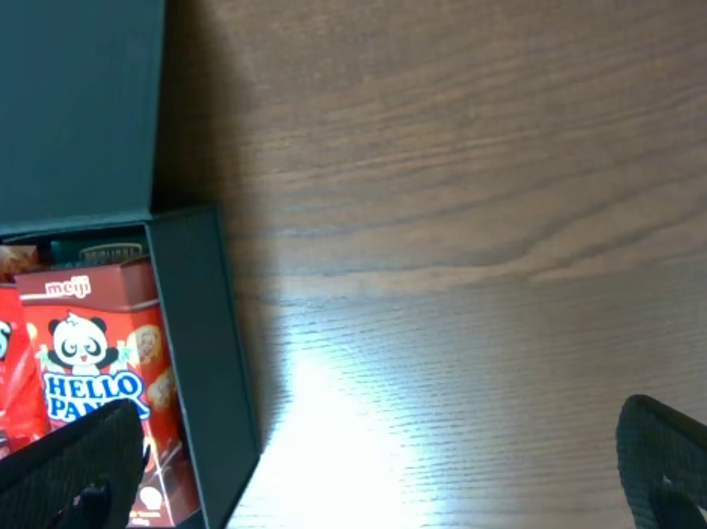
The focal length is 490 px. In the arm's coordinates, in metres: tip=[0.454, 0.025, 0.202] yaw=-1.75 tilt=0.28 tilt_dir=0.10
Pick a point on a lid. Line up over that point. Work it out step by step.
Lid: at (26, 62)
Going straight down, the gripper lands at: (401, 256)
Gap right in the image ≈ -0.201 m
Gap up in the image ≈ 0.110 m
Image right, in the arm's axes = (cos(yaw), sin(yaw)) = (cos(-1.75), sin(-1.75)) = (-0.178, -0.984)
Image up, in the arm's axes = (-sin(yaw), cos(yaw)) = (0.984, -0.178)
Move = gap right × image right + gap up × image up = -0.201 × (-0.178, -0.984) + 0.110 × (0.984, -0.178) = (0.144, 0.178) m
Goal = tip + move = (0.454, 0.025) + (0.144, 0.178) = (0.598, 0.203) m
Length of the move = √(0.144² + 0.178²) = 0.229 m
Already lined up (within 0.02 m)? 0.229 ≥ 0.02, so no
